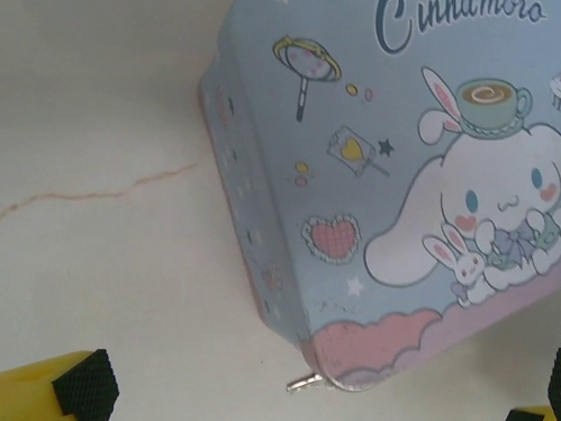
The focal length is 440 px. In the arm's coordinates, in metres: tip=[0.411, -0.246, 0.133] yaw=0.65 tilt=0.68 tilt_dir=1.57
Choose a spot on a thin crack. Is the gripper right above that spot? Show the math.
Thin crack: pixel (165, 175)
Spot straight below the gripper: (217, 305)
Offset right in the picture ~ -0.023 m
Offset up in the picture ~ 0.056 m
Picture right, in the arm's axes = (cos(yaw), sin(yaw)) = (cos(0.65), sin(0.65)) = (0.796, 0.605)
Picture up, in the arm's axes = (-sin(yaw), cos(yaw)) = (-0.605, 0.796)
Move = offset right * picture right + offset up * picture up = -0.023 * (0.796, 0.605) + 0.056 * (-0.605, 0.796) = (-0.052, 0.031) m
New position = tip + move = (0.411, -0.246) + (-0.052, 0.031) = (0.359, -0.215) m
Distance to move = sqrt((-0.052)**2 + 0.031**2) = 0.061 m
Lined up (within 0.02 m)? 0.061 >= 0.02, so no
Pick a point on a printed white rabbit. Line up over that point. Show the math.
Printed white rabbit: pixel (470, 287)
Spot straight below the gripper: (217, 305)
Offset right in the picture ~ 0.074 m
Offset up in the picture ~ 0.010 m
Picture right, in the arm's axes = (cos(yaw), sin(yaw)) = (cos(0.65), sin(0.65)) = (0.796, 0.605)
Picture up, in the arm's axes = (-sin(yaw), cos(yaw)) = (-0.605, 0.796)
Move = offset right * picture right + offset up * picture up = 0.074 * (0.796, 0.605) + 0.010 * (-0.605, 0.796) = (0.053, 0.053) m
New position = tip + move = (0.411, -0.246) + (0.053, 0.053) = (0.464, -0.193) m
Distance to move = sqrt(0.053**2 + 0.053**2) = 0.075 m
Lined up already (within 0.02 m)? 0.075 >= 0.02, so no
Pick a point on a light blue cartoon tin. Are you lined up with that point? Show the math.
Light blue cartoon tin: pixel (423, 140)
Spot straight below the gripper: (217, 305)
Offset right in the picture ~ 0.052 m
Offset up in the picture ~ 0.061 m
Picture right, in the arm's axes = (cos(yaw), sin(yaw)) = (cos(0.65), sin(0.65)) = (0.796, 0.605)
Picture up, in the arm's axes = (-sin(yaw), cos(yaw)) = (-0.605, 0.796)
Move = offset right * picture right + offset up * picture up = 0.052 * (0.796, 0.605) + 0.061 * (-0.605, 0.796) = (0.004, 0.080) m
New position = tip + move = (0.411, -0.246) + (0.004, 0.080) = (0.415, -0.166) m
Distance to move = sqrt(0.004**2 + 0.080**2) = 0.080 m
Lined up (within 0.02 m)? 0.080 >= 0.02, so no
